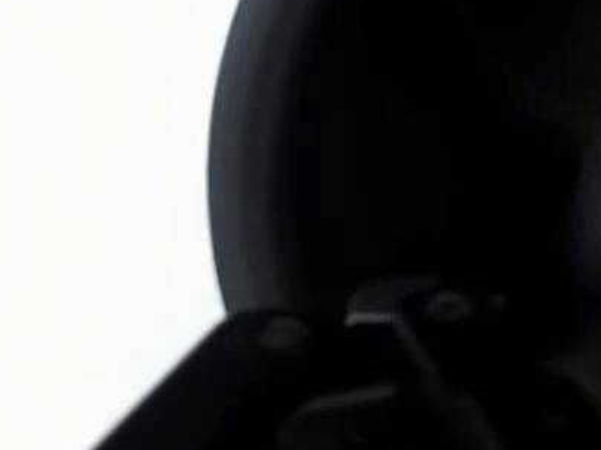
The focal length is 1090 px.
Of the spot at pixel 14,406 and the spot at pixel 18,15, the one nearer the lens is the spot at pixel 18,15.
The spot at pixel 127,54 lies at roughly 28 centimetres from the camera.
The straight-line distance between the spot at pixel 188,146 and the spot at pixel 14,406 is 12 centimetres.
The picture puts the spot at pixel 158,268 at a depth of 32 centimetres.
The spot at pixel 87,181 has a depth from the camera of 31 centimetres.
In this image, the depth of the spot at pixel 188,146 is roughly 30 centimetres.
